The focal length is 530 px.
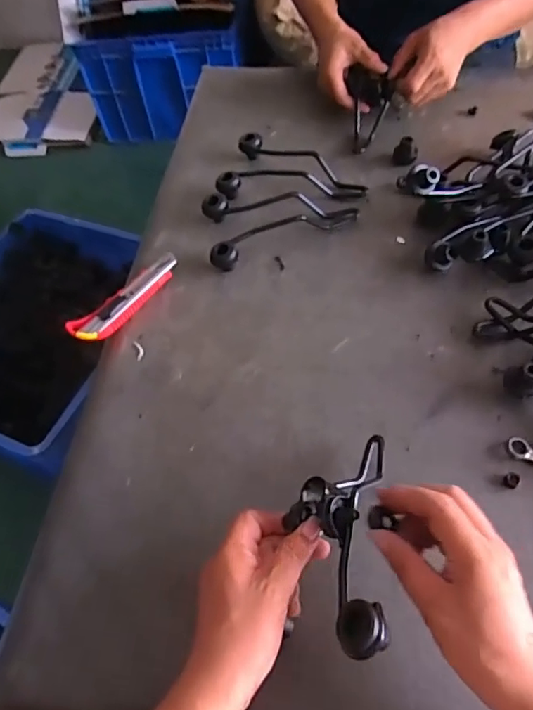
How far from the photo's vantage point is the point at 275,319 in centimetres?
61.1

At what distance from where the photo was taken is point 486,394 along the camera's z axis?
21.03 inches

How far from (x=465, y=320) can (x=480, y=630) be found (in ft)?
1.125

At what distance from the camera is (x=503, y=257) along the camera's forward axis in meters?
0.613

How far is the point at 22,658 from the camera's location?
1.460ft

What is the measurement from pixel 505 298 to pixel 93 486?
47.6 cm

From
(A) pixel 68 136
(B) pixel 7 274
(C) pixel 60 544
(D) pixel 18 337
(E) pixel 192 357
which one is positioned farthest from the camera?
(A) pixel 68 136

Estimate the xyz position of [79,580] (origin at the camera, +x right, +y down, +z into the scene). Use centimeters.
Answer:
(-16.9, 20.3, 47.8)

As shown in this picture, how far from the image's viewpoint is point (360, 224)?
26.38 inches

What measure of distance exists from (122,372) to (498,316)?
41.4 centimetres

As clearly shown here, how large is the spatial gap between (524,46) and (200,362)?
155.7cm

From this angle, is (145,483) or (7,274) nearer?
(145,483)

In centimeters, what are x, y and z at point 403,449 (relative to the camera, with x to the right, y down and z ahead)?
(13.1, 9.1, 50.9)

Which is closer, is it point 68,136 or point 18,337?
point 18,337

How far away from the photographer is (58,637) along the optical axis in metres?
0.458

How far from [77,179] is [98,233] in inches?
31.54

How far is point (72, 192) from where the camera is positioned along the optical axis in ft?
6.478

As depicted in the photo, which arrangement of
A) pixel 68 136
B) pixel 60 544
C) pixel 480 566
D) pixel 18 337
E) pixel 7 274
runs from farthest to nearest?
pixel 68 136 > pixel 7 274 > pixel 18 337 > pixel 60 544 > pixel 480 566

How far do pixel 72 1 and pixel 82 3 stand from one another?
11.2 cm

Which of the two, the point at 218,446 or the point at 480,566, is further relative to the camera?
the point at 218,446

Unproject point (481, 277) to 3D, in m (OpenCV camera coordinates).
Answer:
(0.249, -0.090, 0.614)

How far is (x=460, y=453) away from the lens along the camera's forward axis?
498 millimetres

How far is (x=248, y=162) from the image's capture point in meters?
0.766
